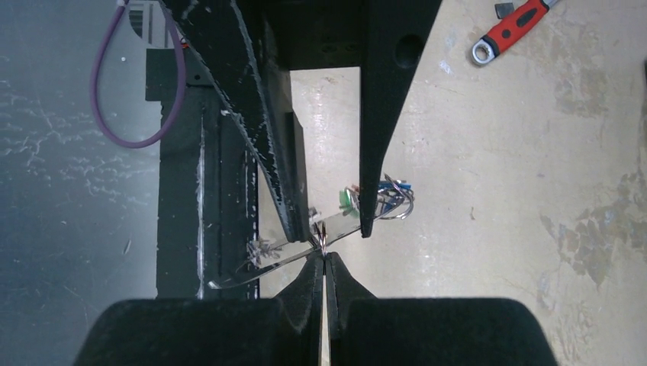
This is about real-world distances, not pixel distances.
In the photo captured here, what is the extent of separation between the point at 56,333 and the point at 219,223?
0.203m

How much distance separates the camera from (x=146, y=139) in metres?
0.357

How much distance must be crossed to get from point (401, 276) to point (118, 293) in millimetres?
323

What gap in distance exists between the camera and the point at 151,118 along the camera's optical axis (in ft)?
1.278

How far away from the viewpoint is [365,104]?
0.103 meters

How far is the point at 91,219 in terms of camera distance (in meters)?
0.369

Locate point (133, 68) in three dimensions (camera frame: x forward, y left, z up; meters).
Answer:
(0.394, 0.236, 0.143)

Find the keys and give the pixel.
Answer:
(392, 200)

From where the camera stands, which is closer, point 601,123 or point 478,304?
point 478,304

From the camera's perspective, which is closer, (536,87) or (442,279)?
(442,279)

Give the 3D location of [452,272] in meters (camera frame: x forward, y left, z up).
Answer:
(0.409, -0.152, -0.105)

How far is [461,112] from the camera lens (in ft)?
1.432

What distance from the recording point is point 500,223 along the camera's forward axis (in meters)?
0.423

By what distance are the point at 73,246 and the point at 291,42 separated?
1.233 feet

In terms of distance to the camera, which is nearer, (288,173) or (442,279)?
(288,173)

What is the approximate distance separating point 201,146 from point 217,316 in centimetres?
39.0

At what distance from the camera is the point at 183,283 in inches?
14.58

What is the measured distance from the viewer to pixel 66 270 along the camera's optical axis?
1.181 ft
